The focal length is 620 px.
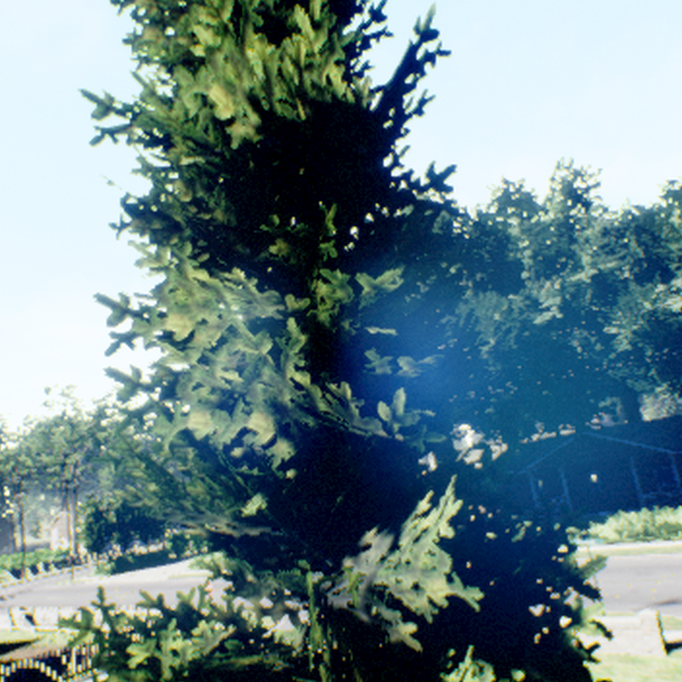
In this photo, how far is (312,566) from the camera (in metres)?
8.98

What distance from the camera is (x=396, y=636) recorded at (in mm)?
6641

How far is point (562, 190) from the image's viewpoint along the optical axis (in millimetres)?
38586

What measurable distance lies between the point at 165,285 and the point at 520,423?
32.4 metres

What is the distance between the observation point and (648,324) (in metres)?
50.4

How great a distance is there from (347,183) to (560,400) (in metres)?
31.9

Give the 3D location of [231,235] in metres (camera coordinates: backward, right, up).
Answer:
(-8.87, -1.58, 1.51)

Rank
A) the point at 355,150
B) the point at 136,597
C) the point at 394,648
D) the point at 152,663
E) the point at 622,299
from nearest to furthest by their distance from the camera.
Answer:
the point at 152,663, the point at 394,648, the point at 355,150, the point at 136,597, the point at 622,299

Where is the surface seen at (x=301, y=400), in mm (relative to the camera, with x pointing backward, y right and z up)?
(-7244, -476, -694)

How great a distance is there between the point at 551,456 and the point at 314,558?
40.3 meters

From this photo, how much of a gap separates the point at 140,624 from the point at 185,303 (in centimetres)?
401

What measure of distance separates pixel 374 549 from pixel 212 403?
2680 millimetres

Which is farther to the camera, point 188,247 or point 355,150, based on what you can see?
point 355,150

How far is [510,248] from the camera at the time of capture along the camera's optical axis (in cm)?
3813

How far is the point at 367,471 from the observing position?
25.8 feet

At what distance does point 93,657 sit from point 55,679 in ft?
62.9

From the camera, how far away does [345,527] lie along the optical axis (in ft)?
28.4

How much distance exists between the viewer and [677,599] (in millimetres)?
20048

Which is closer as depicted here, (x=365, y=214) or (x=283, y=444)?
(x=283, y=444)

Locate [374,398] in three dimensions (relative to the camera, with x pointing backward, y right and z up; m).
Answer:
(-8.16, 0.43, -0.75)

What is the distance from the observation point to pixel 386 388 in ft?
26.4

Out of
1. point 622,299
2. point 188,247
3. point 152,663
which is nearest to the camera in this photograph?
point 152,663

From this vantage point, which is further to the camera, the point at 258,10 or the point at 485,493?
the point at 258,10
